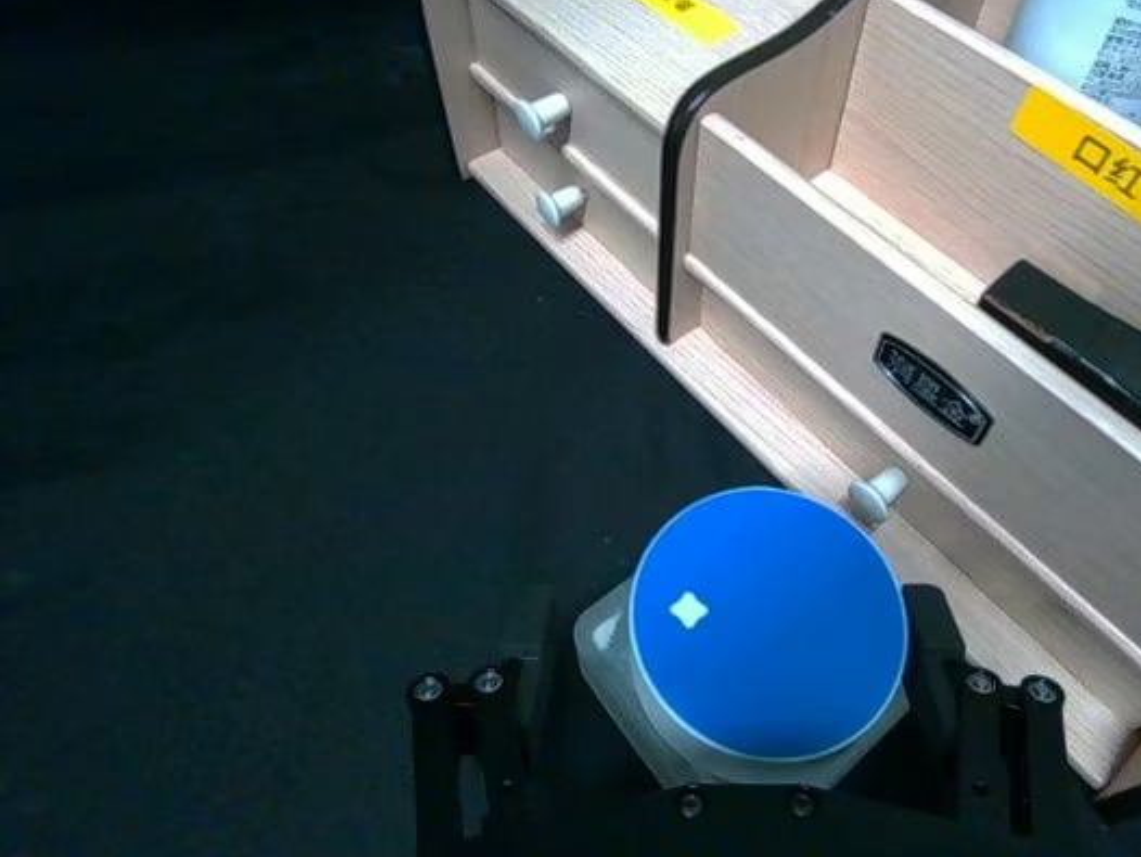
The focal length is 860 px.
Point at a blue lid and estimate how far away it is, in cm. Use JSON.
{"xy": [768, 610], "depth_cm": 16.4}
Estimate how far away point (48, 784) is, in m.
0.190
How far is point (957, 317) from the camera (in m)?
0.166
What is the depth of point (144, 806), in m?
0.188
